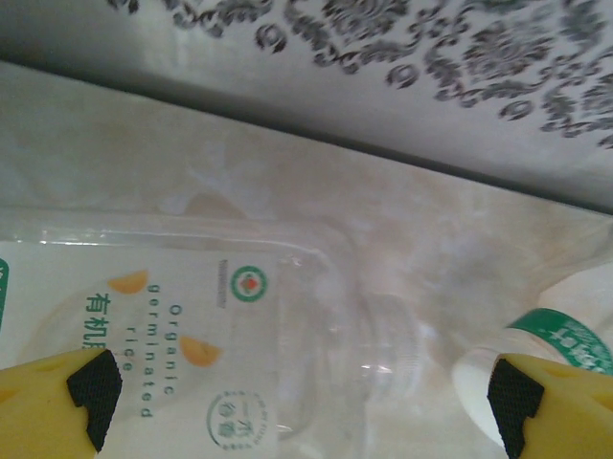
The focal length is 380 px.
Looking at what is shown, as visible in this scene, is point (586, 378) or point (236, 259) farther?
point (236, 259)

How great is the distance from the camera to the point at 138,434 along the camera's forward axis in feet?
0.33

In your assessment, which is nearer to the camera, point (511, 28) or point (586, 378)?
point (586, 378)

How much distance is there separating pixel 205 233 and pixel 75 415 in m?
0.10

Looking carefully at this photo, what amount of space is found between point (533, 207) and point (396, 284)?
104mm

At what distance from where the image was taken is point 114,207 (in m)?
0.16

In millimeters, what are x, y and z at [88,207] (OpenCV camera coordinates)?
(-91, -11, 161)

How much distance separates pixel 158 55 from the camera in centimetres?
17.1

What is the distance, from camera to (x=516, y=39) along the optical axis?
14.1 cm

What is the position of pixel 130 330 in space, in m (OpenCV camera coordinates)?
(-0.048, 0.028, 0.106)

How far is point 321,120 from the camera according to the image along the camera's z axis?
20.1 cm

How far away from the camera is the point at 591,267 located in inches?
8.55

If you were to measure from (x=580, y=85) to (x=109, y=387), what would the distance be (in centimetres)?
20.4

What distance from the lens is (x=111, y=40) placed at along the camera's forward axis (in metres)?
0.17

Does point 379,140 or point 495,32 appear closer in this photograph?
point 495,32

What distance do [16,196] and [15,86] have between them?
53 millimetres

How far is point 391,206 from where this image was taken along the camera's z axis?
19.6cm

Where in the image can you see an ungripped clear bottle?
[221, 316]
